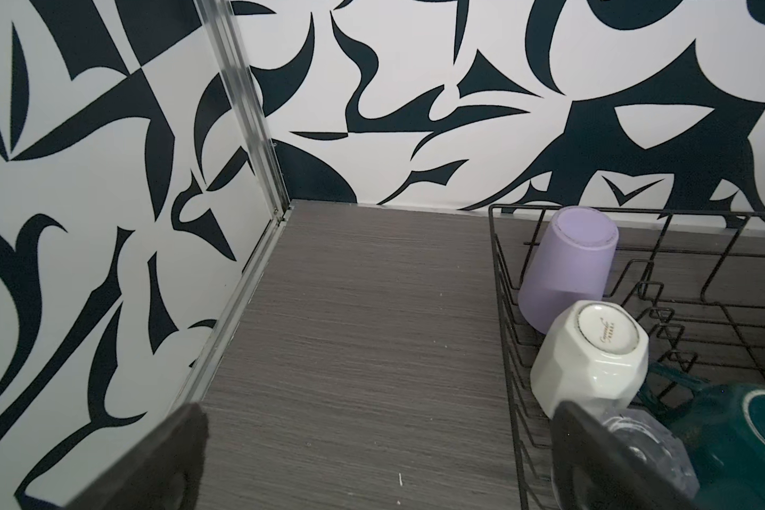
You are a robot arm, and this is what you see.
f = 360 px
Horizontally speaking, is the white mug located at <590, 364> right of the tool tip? Yes.
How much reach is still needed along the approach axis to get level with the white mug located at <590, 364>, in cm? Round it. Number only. 14
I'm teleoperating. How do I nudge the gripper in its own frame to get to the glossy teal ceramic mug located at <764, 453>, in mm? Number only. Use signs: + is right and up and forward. [249, -137, 77]
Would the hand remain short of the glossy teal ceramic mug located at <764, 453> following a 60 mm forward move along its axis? Yes.
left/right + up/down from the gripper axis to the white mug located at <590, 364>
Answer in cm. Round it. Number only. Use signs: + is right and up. [17, -13]
